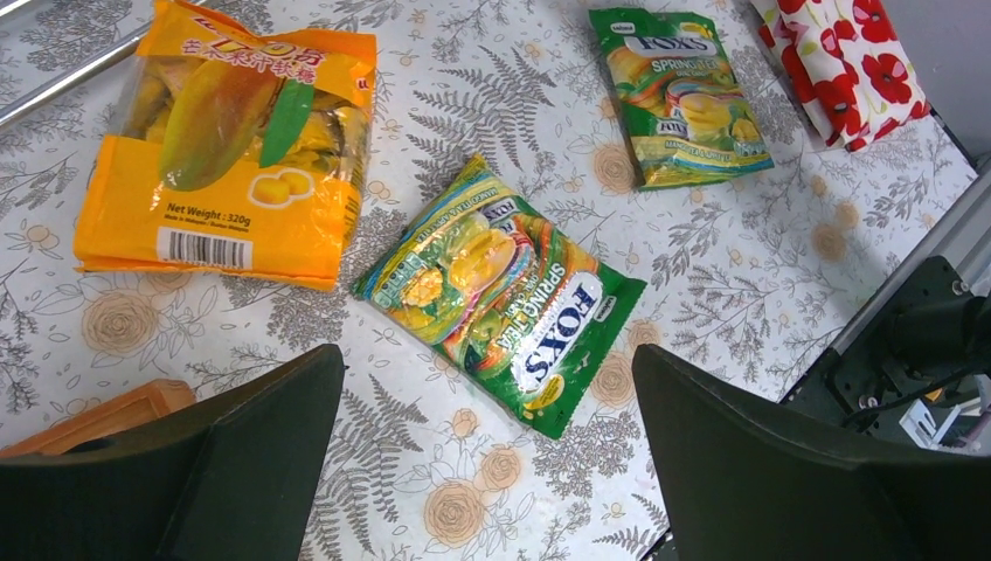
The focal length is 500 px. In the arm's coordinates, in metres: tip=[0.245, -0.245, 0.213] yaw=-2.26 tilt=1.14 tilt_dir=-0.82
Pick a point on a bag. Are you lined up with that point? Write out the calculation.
Bag: at (224, 193)
Spot straight below the gripper: (414, 385)
Error right in the picture ≈ -0.114 m
Error up in the picture ≈ 0.097 m
Picture right, in the arm's axes = (cos(yaw), sin(yaw)) = (cos(-2.26), sin(-2.26)) = (-0.636, -0.772)
Picture up, in the arm's axes = (-sin(yaw), cos(yaw)) = (0.772, -0.636)
Move = error right × picture right + error up × picture up = -0.114 × (-0.636, -0.772) + 0.097 × (0.772, -0.636) = (0.147, 0.026) m
Target = tip + move = (0.245, -0.245) + (0.147, 0.026) = (0.392, -0.219) m
Distance to move = √(0.147² + 0.026²) = 0.149 m
Lined up (within 0.02 m)? 0.149 ≥ 0.02, so no
